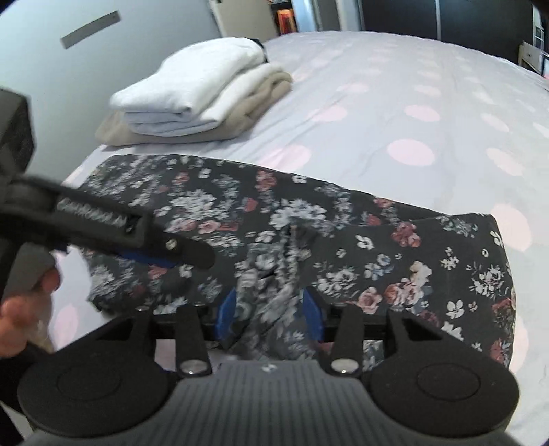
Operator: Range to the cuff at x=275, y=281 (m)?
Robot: 0.230 meters.
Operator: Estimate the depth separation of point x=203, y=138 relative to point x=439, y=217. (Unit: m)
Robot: 0.197 meters.
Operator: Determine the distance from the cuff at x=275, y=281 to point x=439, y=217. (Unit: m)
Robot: 0.175 meters.
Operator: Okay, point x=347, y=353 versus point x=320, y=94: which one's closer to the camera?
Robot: Point x=347, y=353.
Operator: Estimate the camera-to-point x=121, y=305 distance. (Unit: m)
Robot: 0.240 meters.
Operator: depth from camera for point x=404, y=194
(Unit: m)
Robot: 0.268 meters.
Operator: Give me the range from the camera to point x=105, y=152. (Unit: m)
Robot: 0.609 meters.
